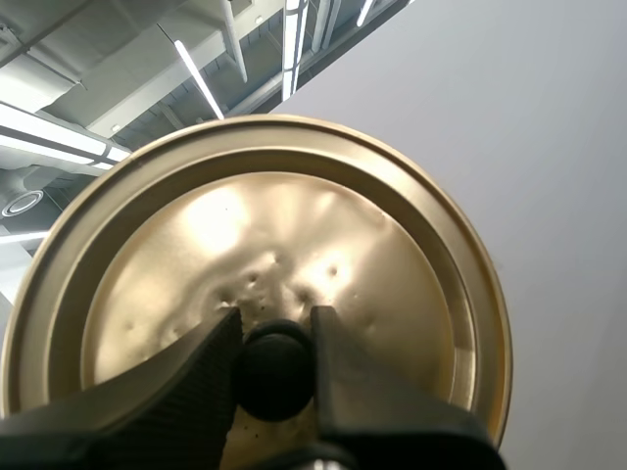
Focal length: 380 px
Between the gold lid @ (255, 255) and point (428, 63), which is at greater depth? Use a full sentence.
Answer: Out of the gold lid @ (255, 255) and point (428, 63), the one further from the camera is point (428, 63).
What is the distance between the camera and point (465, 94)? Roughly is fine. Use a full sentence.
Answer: Point (465, 94) has a depth from the camera of 45 cm.
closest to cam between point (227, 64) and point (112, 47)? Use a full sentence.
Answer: When point (227, 64) and point (112, 47) are compared by distance to the camera, the closer is point (112, 47).
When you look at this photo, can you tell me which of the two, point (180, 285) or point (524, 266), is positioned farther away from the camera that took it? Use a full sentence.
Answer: Comparing point (180, 285) with point (524, 266), the object at greater depth is point (524, 266).
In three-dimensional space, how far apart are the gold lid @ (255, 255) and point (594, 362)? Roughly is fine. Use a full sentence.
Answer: As the crow flies, the gold lid @ (255, 255) to point (594, 362) is 54 cm.
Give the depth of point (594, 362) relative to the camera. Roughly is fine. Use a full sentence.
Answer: The camera is separated from point (594, 362) by 49 cm.
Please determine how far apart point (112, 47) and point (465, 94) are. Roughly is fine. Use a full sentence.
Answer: Measured point to point, point (112, 47) and point (465, 94) are 232 cm apart.
